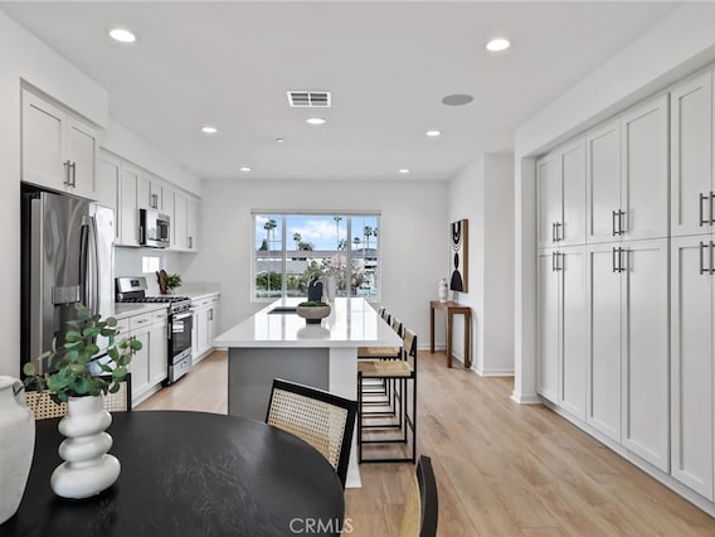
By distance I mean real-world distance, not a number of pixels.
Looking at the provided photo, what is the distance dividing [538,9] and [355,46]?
995mm

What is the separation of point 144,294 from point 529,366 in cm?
432

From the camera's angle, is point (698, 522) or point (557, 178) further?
point (557, 178)

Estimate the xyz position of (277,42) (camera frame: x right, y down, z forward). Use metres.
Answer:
(-0.46, -1.30, 2.71)

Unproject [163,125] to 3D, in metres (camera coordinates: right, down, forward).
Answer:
(-1.79, -1.32, 4.31)

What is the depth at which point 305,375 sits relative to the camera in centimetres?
263

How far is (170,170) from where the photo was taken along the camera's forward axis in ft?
18.4

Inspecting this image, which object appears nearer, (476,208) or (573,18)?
(573,18)

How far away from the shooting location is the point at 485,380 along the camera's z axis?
525 centimetres

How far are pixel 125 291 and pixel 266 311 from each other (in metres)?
1.99

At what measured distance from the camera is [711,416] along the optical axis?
2.31 metres

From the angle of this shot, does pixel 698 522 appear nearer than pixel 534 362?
Yes

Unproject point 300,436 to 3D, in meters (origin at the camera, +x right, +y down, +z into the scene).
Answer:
(-0.19, 0.56, 1.57)

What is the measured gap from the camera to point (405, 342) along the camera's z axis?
3114 mm

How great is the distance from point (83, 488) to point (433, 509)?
0.75m

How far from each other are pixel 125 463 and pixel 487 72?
3.02 m

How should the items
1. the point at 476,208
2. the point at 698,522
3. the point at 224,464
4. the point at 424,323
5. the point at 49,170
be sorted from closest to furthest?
the point at 224,464
the point at 698,522
the point at 49,170
the point at 476,208
the point at 424,323

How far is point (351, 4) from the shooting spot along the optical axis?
2.31m

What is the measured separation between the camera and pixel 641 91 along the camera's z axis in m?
2.70

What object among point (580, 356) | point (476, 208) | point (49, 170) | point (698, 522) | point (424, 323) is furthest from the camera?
point (424, 323)

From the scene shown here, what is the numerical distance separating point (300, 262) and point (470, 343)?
2.76 m

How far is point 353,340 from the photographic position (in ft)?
8.22

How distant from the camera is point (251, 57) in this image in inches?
114
